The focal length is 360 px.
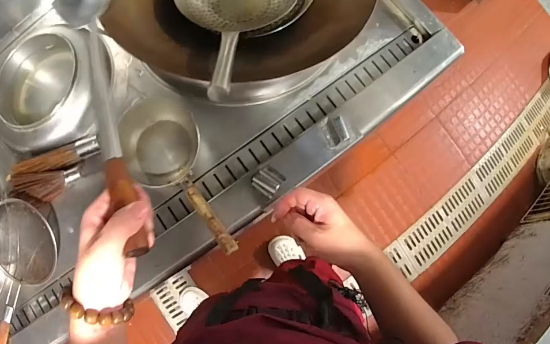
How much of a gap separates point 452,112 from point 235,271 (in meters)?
1.268

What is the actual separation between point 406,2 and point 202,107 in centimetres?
59.3

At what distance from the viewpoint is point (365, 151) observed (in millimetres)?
1496

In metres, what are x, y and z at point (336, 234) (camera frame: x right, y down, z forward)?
(0.076, 0.074, 0.421)

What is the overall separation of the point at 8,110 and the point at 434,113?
5.627ft

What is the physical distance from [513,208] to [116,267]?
1.878m

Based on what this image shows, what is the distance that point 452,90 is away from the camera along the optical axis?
1.620 meters

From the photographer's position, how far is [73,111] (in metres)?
0.698

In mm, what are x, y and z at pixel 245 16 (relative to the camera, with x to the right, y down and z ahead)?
(-57, -349, 743)

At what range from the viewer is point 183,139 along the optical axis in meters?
0.737

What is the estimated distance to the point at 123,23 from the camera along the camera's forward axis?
58.1cm

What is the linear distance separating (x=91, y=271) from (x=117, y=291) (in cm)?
3.6

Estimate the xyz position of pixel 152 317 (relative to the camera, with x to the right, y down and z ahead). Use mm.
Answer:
(-513, 636, 1377)

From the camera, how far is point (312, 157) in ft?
2.259

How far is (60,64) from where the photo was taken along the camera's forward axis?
0.798m

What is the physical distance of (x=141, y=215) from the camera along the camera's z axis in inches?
11.74

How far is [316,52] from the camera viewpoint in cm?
60.3
